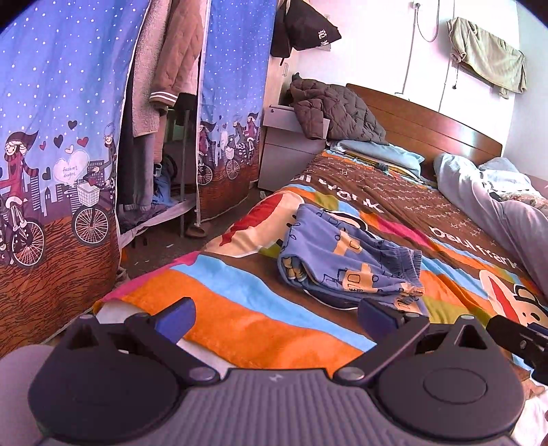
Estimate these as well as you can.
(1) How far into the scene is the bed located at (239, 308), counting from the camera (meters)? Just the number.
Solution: 0.216
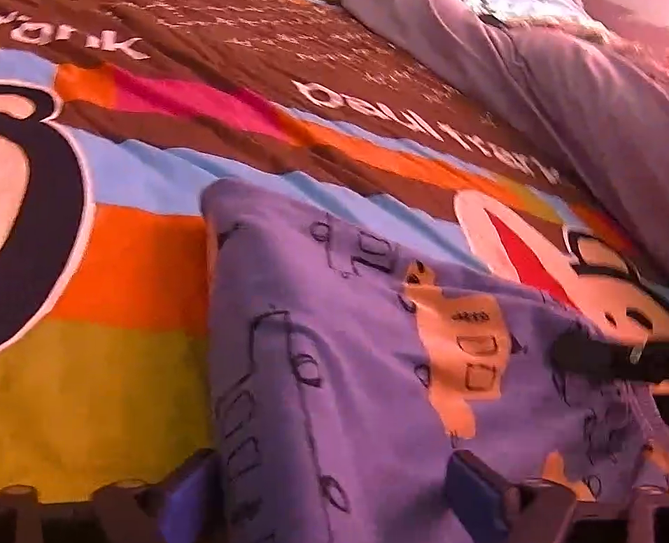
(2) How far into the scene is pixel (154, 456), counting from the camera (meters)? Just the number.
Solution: 0.152
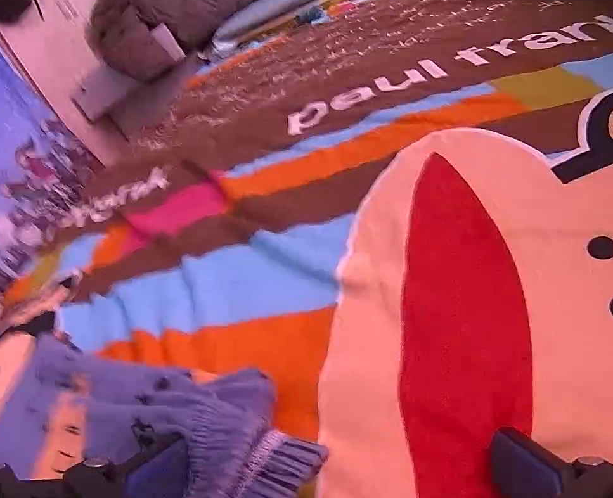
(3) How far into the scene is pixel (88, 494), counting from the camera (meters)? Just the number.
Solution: 0.070
